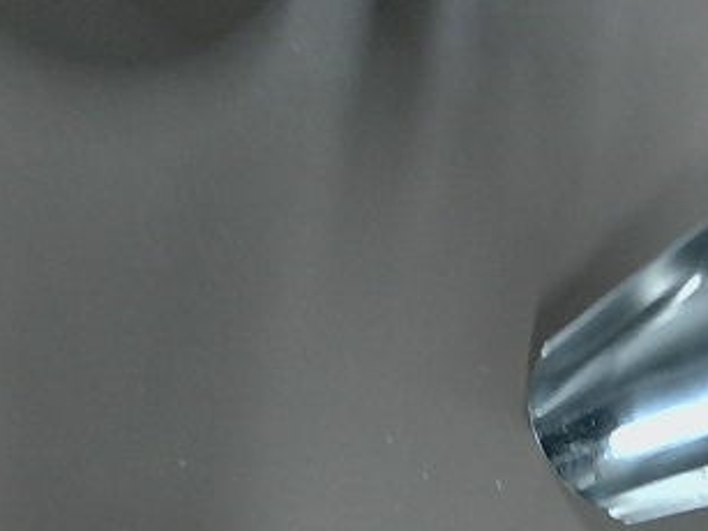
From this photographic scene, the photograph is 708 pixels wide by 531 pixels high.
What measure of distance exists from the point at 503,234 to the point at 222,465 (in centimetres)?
13.4

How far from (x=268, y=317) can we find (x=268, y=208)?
0.131 ft

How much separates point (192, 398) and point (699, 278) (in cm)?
18.6

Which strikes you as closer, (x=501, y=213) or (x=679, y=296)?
(x=679, y=296)

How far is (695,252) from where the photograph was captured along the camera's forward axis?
0.364 meters

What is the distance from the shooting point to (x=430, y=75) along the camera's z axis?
40.4 centimetres

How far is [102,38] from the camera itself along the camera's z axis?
1.332 ft

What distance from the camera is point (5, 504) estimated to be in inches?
15.14

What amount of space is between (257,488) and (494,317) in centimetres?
10.7

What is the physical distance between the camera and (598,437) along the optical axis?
1.222ft

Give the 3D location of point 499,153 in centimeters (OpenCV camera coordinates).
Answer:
(5.4, -4.2, 40.0)

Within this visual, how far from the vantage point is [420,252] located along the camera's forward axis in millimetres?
396

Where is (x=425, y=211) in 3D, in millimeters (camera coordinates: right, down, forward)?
(27, -20, 398)

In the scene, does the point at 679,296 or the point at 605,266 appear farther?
the point at 605,266

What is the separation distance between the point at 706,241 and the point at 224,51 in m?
0.187

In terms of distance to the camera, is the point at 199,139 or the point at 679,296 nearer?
the point at 679,296

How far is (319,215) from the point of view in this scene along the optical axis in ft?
1.304

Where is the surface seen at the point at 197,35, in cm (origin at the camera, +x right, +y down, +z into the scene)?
(-5.7, -8.3, 40.6)

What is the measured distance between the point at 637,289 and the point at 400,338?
0.288ft

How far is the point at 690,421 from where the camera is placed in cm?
36.7

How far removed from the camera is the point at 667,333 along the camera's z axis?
367 millimetres
